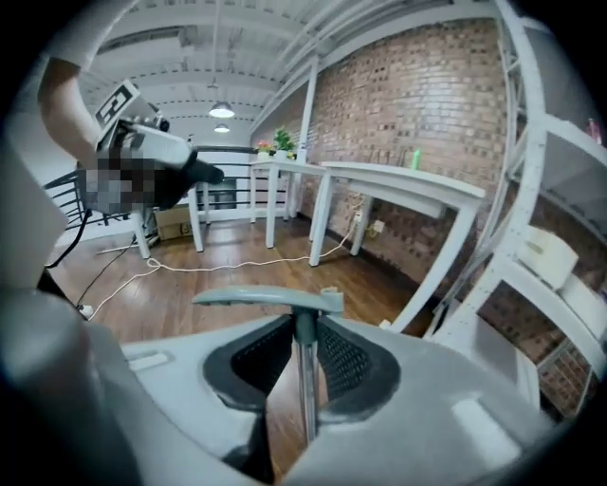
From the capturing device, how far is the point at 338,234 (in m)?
1.678

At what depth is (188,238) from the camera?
1150mm

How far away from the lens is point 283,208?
2.239m

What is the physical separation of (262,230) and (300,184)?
1.097m

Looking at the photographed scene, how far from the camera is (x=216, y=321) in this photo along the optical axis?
22.64 inches

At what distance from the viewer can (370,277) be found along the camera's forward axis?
114.1cm

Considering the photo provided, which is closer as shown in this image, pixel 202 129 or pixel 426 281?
pixel 426 281

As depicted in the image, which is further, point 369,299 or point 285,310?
point 369,299

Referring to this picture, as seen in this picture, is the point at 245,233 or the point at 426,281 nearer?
the point at 426,281

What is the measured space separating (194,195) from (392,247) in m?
1.656

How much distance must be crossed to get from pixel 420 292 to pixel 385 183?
1.598ft

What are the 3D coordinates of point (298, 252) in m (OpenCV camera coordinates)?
(-0.096, 0.066, 1.327)

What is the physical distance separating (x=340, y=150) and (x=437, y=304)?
5.783 feet

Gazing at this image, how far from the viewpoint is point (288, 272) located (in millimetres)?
1032

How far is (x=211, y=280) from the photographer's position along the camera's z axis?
794 mm

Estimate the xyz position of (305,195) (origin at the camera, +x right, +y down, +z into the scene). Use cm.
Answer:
(-4.2, -77.1, 215.2)

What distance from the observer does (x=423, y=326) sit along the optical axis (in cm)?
72.1
